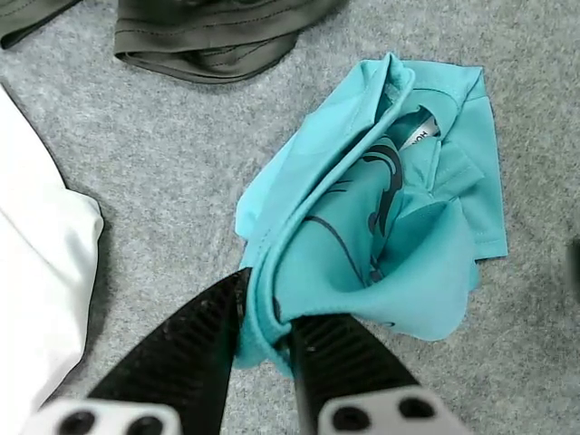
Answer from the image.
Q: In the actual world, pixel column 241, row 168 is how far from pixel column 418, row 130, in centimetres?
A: 10.7 centimetres.
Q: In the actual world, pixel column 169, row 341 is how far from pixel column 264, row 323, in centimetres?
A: 2.7 centimetres.
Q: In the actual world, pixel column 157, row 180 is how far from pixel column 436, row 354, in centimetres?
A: 21.5 centimetres.
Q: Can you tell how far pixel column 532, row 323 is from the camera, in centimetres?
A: 27.0 centimetres.
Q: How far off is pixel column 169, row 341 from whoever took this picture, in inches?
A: 3.9 inches.
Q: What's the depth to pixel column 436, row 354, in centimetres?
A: 27.5 centimetres.
